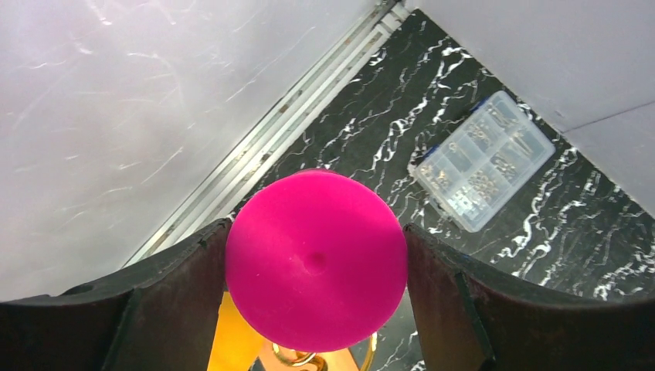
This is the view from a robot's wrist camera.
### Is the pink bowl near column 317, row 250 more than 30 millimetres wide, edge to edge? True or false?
True

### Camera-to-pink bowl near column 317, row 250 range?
126 millimetres

